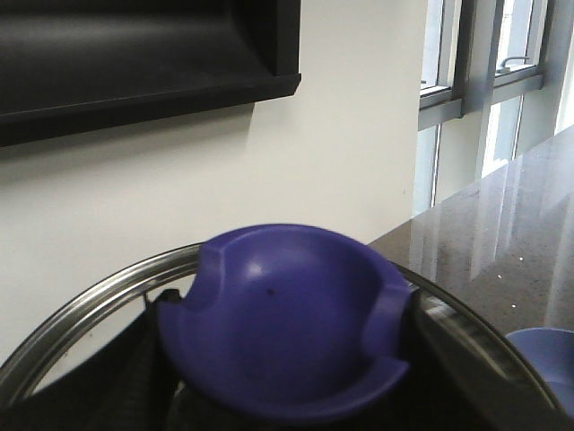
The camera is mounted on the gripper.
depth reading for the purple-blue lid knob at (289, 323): 10.6 centimetres.
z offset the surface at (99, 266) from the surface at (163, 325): 34.8 centimetres.
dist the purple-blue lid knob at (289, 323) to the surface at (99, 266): 38.4 centimetres.
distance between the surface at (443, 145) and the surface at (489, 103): 21.0 centimetres.
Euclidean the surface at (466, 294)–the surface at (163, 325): 63.0 centimetres.
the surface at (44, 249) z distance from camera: 40.0 centimetres.
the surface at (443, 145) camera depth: 166.6 centimetres.
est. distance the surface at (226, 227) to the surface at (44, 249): 20.1 centimetres.
